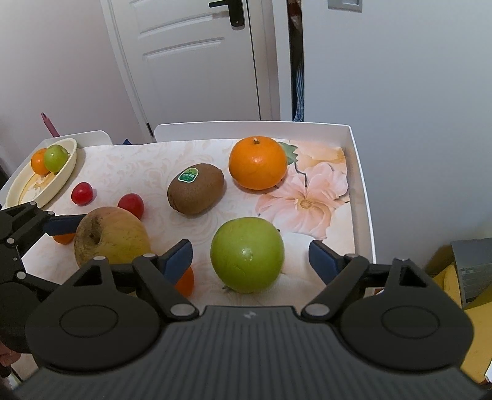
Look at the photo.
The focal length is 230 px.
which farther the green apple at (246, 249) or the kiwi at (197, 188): The kiwi
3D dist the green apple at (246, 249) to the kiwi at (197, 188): 9.3 cm
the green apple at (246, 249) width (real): 5.1 cm
